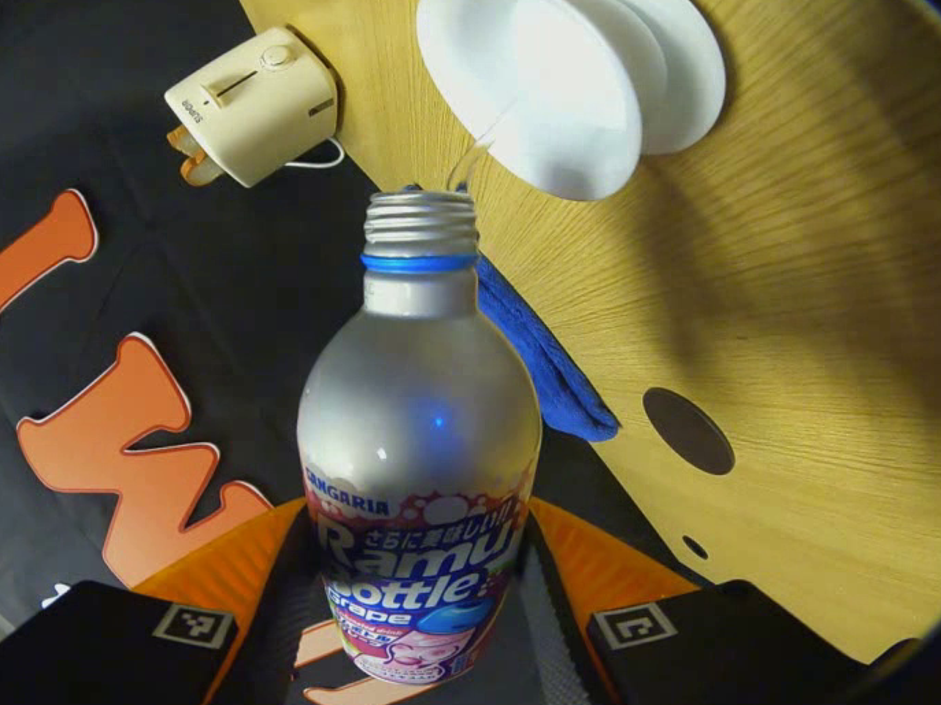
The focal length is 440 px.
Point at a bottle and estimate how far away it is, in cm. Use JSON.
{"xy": [417, 404], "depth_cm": 8.7}
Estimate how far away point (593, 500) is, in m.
0.508
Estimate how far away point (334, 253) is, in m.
0.600
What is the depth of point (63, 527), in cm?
40.5
